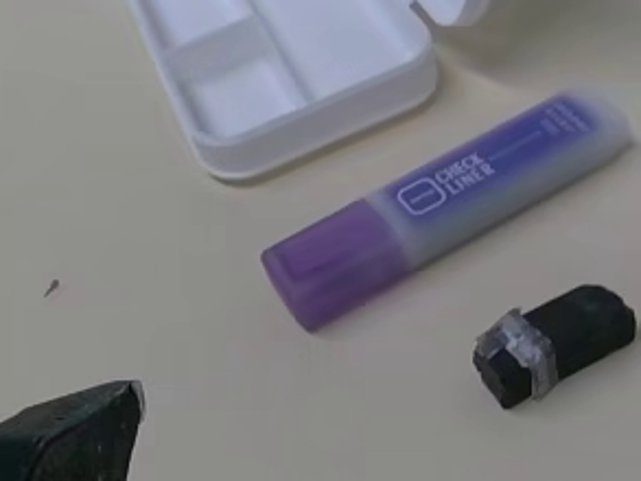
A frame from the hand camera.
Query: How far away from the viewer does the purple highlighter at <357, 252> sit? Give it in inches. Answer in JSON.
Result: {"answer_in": 9.5}
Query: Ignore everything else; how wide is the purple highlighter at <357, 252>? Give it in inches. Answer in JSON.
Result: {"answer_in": 1.0}
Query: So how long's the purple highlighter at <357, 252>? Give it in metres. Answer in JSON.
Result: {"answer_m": 0.113}
